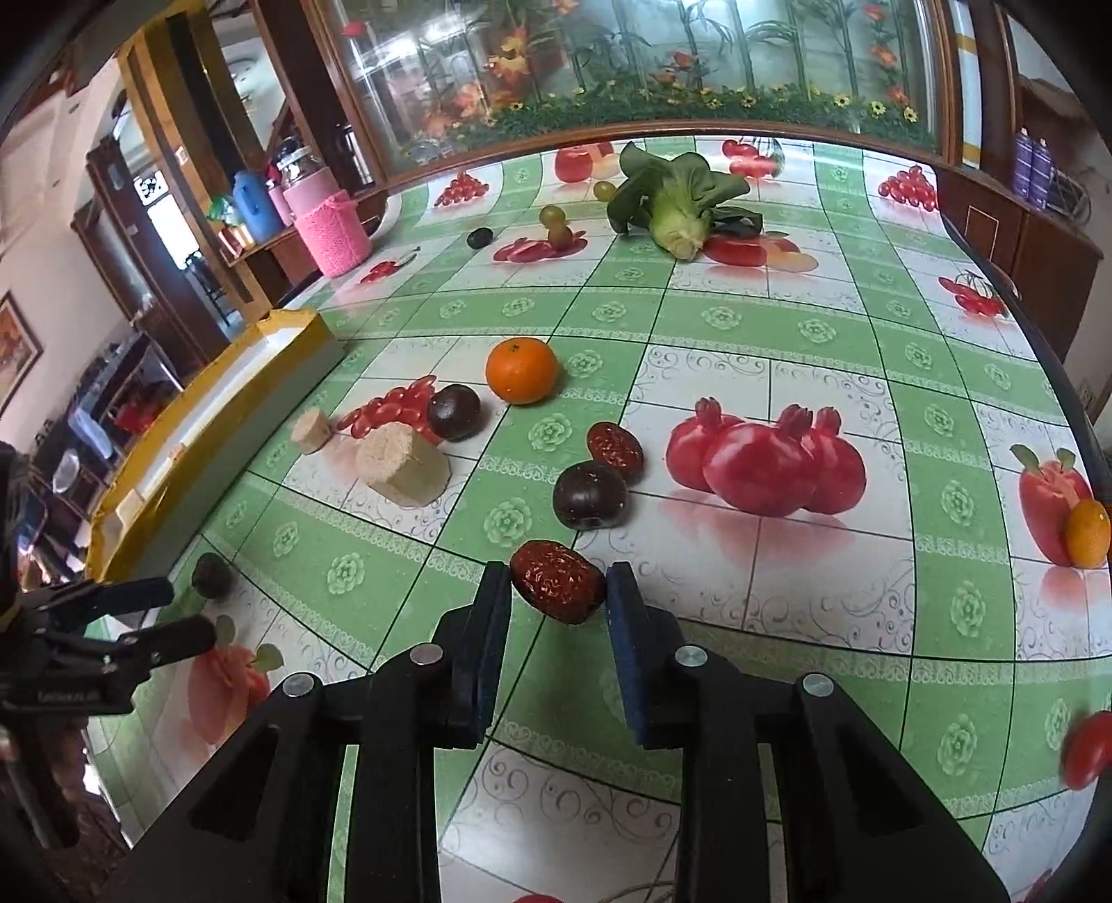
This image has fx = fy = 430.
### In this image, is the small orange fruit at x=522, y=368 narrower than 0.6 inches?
no

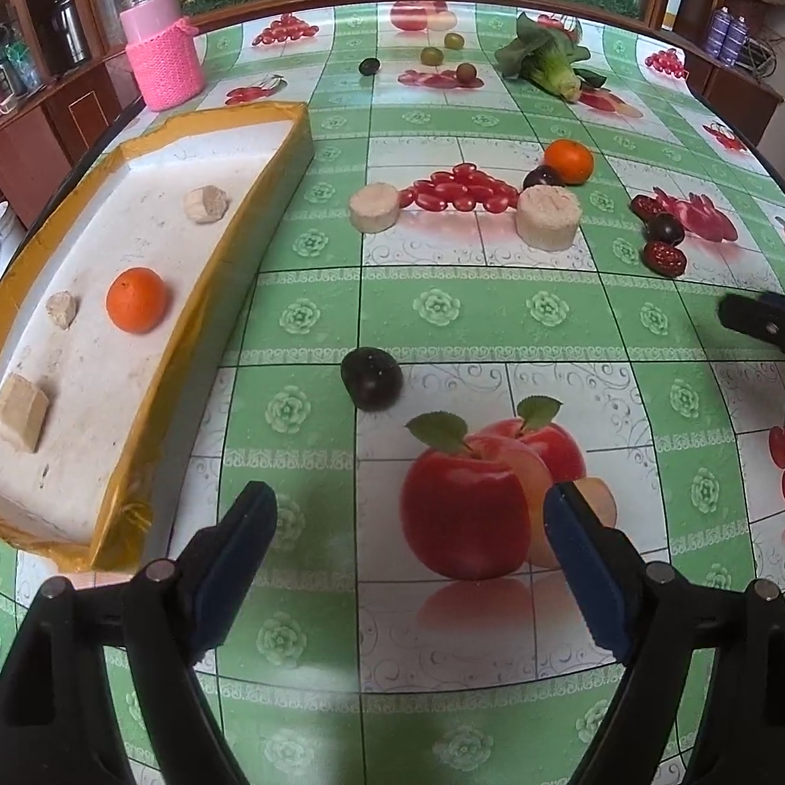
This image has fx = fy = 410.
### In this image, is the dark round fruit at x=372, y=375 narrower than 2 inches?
yes

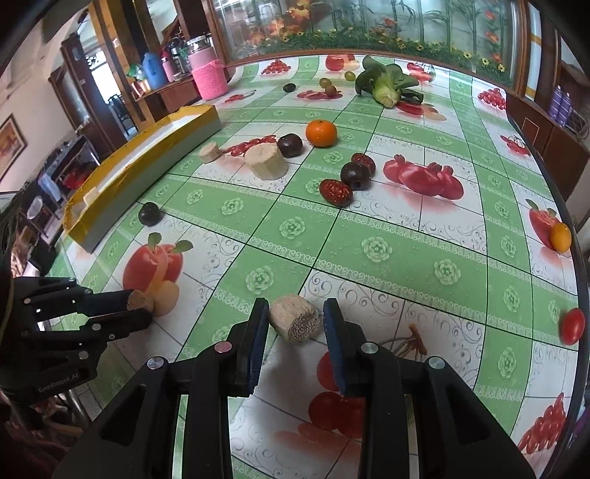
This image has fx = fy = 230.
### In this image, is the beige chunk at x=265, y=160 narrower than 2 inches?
yes

